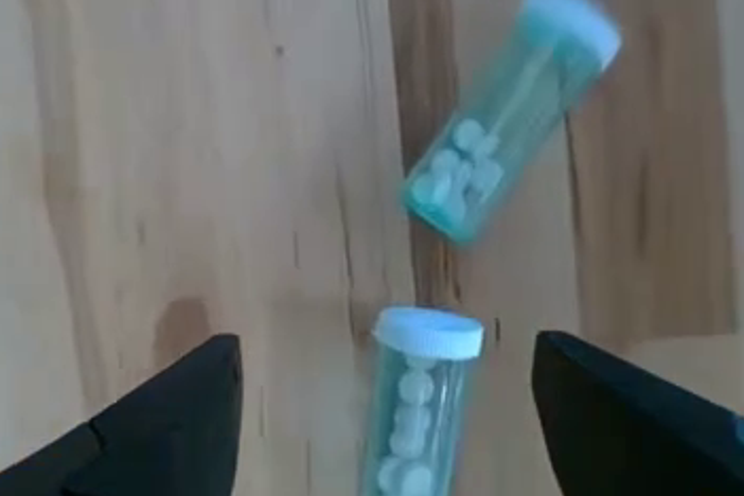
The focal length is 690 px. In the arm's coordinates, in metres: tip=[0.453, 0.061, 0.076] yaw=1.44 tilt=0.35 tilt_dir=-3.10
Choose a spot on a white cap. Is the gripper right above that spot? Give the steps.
White cap: at (427, 333)
Going straight down, the gripper lands at: (389, 308)
Offset right in the image ≈ 0.010 m
Offset up in the image ≈ -0.005 m
Image right, in the arm's axes = (cos(yaw), sin(yaw)) = (cos(1.44), sin(1.44)) = (0.130, 0.991)
Image up, in the arm's axes = (-sin(yaw), cos(yaw)) = (-0.991, 0.130)
Move = offset right · image right + offset up · image up = 0.010 · (0.130, 0.991) + (-0.005) · (-0.991, 0.130) = (0.006, 0.009) m
Target = tip + move = (0.453, 0.061) + (0.006, 0.009) = (0.459, 0.070) m
Length of the move = √(0.006² + 0.009²) = 0.011 m
Lined up (within 0.02 m)? 0.011 < 0.02, so yes
